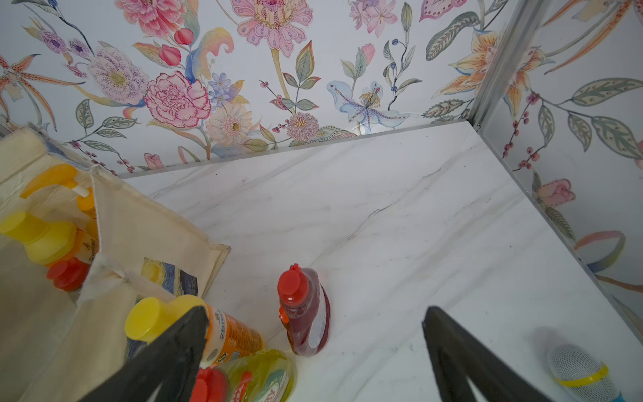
(1) To drag the red cap at [67, 273] away from the toy microphone, should I pull it leftward in the picture?
Solution: yes
(2) Working right-to-left across the frame, which of the toy microphone and the red cap at [67, 273] gets handled last, the toy microphone or the red cap at [67, 273]?
Solution: the red cap
(3) Reading the picture as a north-up map, is the red cap at [67, 273] further north than the toy microphone?
Solution: yes
